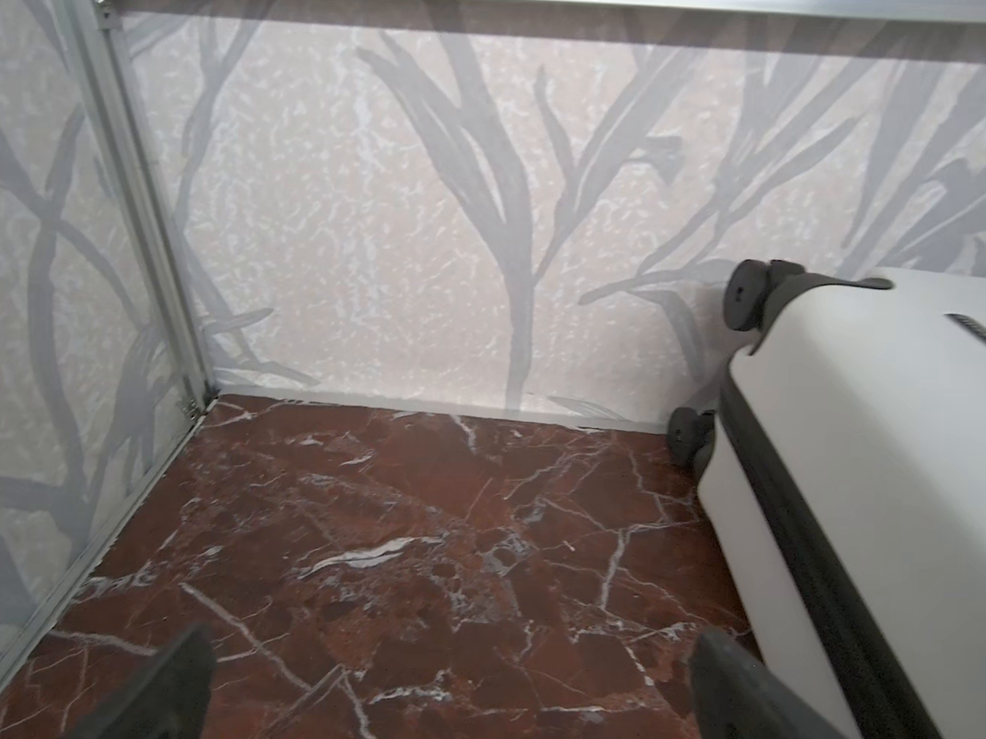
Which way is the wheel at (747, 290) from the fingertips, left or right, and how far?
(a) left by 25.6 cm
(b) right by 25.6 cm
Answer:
(b)
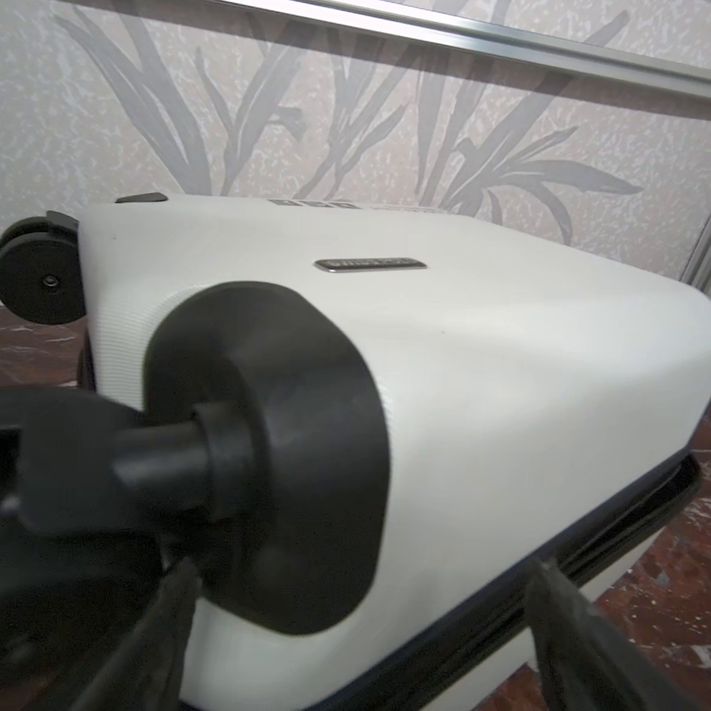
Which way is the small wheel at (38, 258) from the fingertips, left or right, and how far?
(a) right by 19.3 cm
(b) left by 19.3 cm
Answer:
(b)
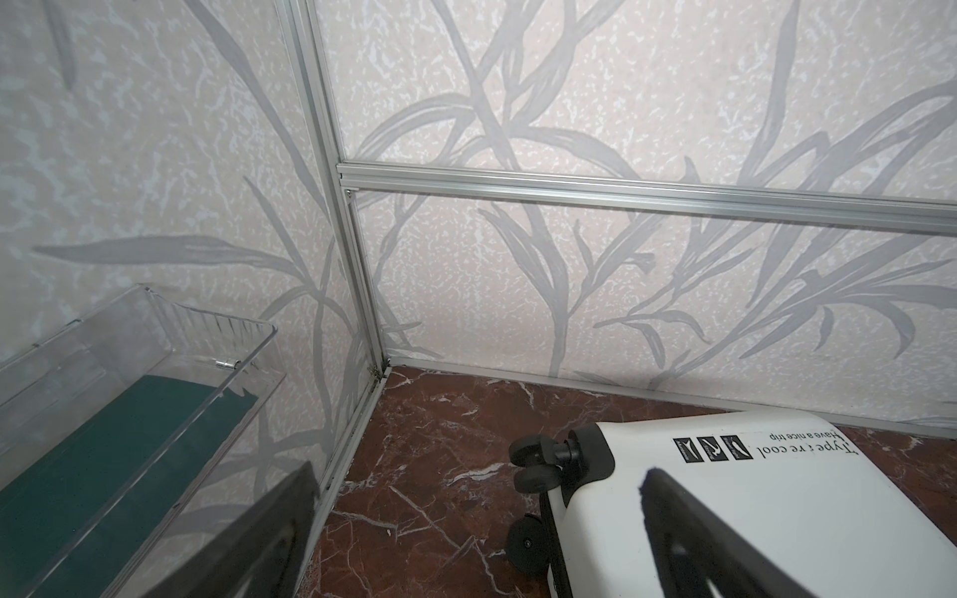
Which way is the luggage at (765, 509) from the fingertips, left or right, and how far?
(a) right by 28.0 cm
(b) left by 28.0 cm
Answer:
(a)
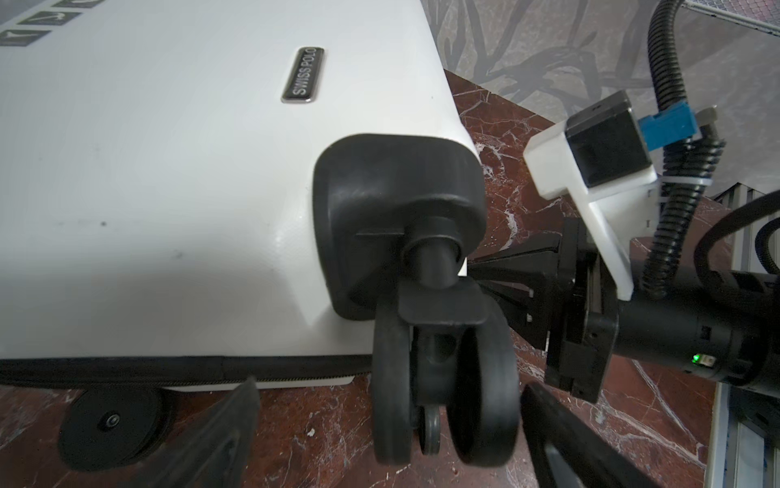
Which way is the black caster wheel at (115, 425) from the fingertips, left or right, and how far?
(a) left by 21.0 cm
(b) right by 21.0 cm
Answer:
(a)
